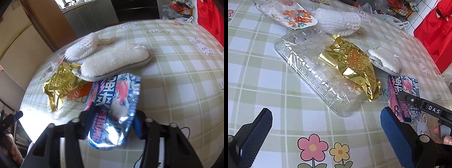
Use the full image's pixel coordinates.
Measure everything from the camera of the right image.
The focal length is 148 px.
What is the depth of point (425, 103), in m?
0.203
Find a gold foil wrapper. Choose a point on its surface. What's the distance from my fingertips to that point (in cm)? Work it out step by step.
Where the fingertips would meet: pixel (325, 105), depth ≈ 13.1 cm
Gold foil wrapper: pixel (350, 64), depth ≈ 23.1 cm
Forward = object depth − fingertip depth = 23.1 − 13.1 = 10.0 cm
Right of the fingertips ≈ 4.0 cm
Down from the fingertips ≈ -4.0 cm
Distance = √(forward² + right² + down²) = √(10.0² + 4.0² + (-4.0)²) = 11.5 cm
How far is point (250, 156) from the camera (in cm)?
6.9
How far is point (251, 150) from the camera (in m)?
0.072
